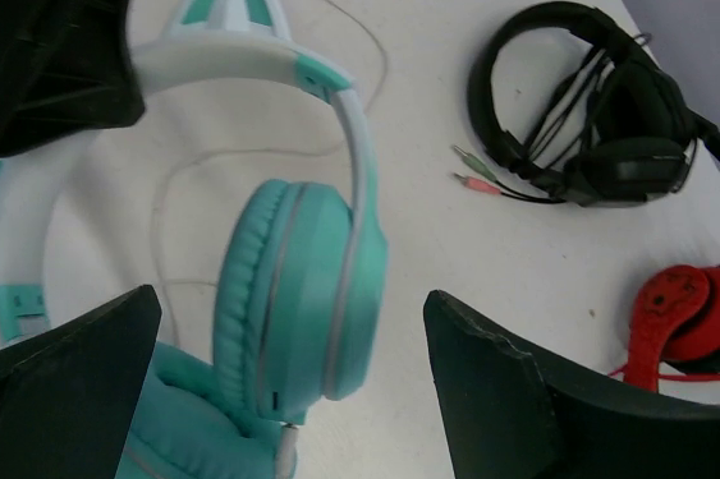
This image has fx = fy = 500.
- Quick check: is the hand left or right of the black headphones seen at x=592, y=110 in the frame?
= left
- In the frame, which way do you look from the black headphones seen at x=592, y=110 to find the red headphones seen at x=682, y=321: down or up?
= down
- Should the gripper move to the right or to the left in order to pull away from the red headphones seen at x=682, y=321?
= left
